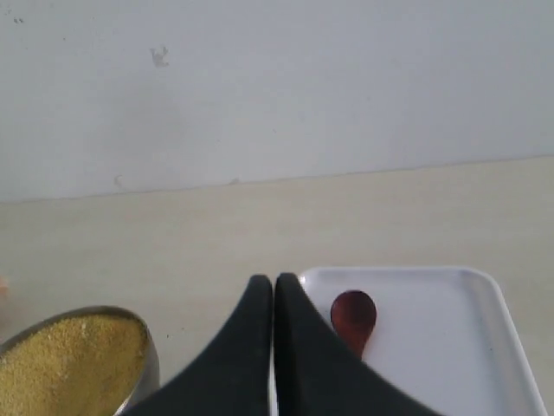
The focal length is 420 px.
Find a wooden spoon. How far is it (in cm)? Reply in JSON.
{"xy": [354, 320], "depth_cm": 38.7}
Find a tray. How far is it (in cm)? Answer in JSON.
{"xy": [433, 365], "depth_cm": 34.9}
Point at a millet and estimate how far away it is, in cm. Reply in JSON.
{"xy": [74, 365], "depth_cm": 34.4}
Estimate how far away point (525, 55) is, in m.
0.565
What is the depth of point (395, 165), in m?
0.671
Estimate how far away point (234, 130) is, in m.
0.684
